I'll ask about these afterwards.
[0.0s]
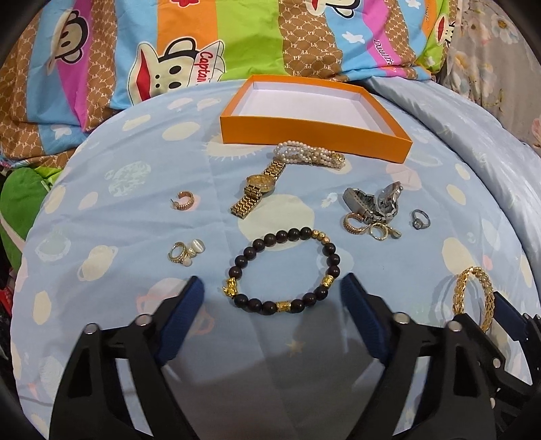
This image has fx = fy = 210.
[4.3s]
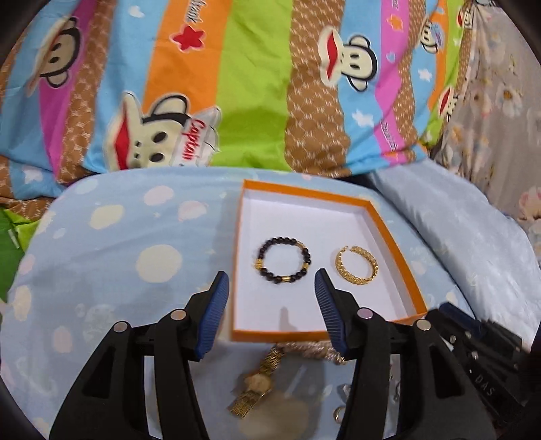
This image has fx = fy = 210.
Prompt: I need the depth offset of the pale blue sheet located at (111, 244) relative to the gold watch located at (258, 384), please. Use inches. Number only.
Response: 2.5

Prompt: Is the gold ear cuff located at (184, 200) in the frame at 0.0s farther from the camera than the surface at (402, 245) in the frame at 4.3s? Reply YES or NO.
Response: NO

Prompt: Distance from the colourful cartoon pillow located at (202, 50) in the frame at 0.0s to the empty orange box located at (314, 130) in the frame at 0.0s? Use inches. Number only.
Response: 13.8

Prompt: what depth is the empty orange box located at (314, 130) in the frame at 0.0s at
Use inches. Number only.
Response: 7.1

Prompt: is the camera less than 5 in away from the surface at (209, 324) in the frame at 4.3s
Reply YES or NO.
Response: YES

